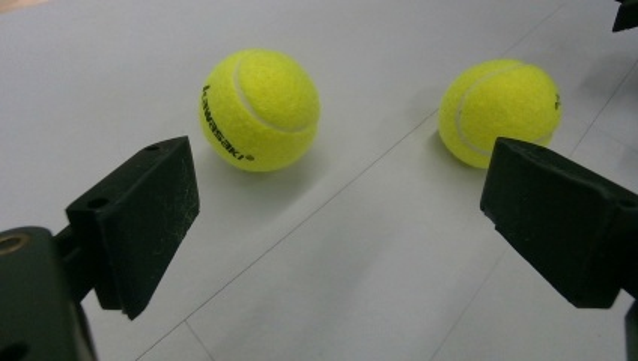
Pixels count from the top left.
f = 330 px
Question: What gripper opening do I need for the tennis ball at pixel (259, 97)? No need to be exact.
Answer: 0.06 m

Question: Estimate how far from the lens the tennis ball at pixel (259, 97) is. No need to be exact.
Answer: 0.15 m

